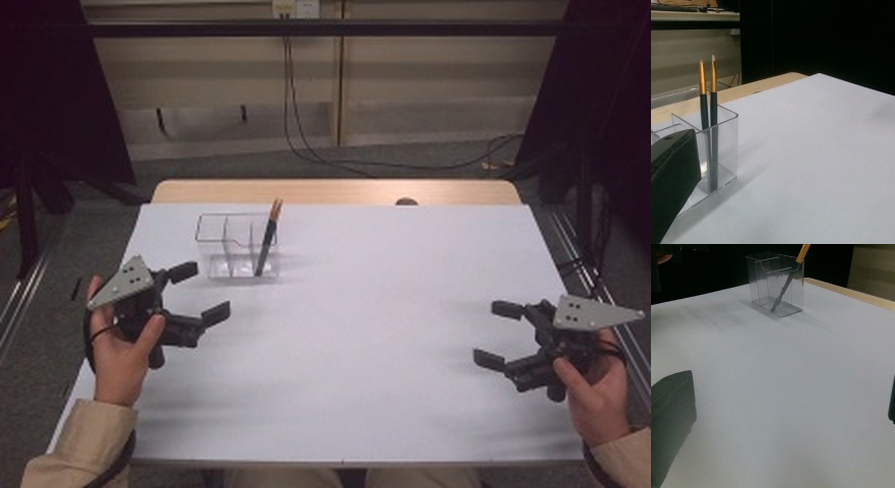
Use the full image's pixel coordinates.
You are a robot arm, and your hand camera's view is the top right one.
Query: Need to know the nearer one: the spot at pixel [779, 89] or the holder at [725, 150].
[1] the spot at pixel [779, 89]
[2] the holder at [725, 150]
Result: [2]
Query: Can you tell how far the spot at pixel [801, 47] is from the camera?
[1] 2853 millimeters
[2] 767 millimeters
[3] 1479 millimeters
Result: [3]
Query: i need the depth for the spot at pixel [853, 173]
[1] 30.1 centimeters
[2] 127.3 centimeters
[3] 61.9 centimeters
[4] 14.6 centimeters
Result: [1]
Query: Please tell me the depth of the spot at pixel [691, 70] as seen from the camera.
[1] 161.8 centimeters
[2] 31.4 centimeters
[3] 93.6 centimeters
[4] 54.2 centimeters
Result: [1]
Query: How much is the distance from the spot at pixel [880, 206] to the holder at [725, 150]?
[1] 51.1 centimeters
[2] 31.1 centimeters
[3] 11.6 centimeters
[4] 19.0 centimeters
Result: [4]
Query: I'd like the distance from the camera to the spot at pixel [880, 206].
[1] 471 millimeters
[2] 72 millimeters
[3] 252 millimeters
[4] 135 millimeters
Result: [3]
